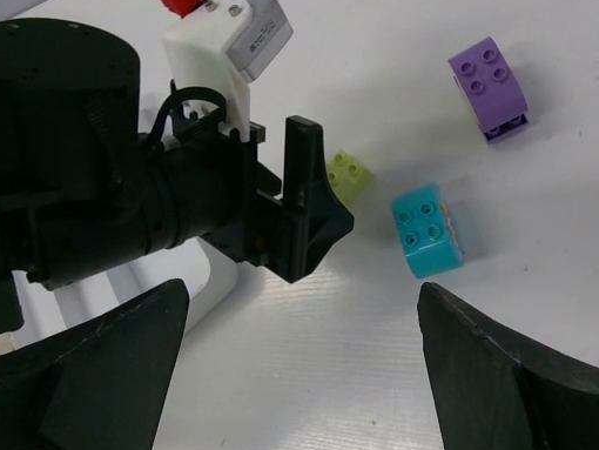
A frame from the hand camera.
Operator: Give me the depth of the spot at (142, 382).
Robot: 4.6 inches.
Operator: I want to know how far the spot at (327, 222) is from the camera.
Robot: 11.7 inches.
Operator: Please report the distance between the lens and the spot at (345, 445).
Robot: 14.1 inches.
